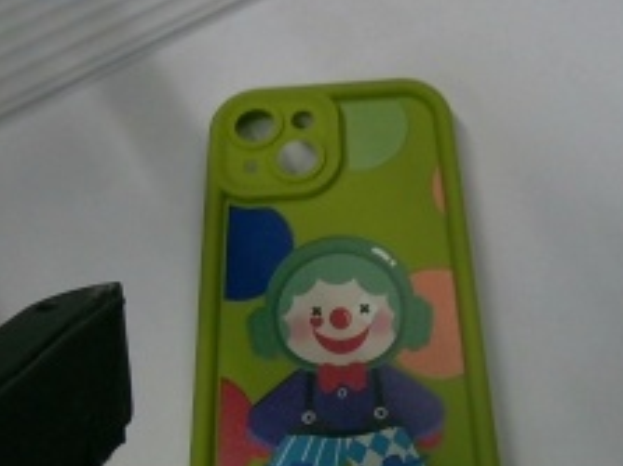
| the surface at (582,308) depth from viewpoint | 165 mm |
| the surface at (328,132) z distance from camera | 188 mm |
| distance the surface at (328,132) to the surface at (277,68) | 43 mm |
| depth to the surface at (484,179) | 188 mm |
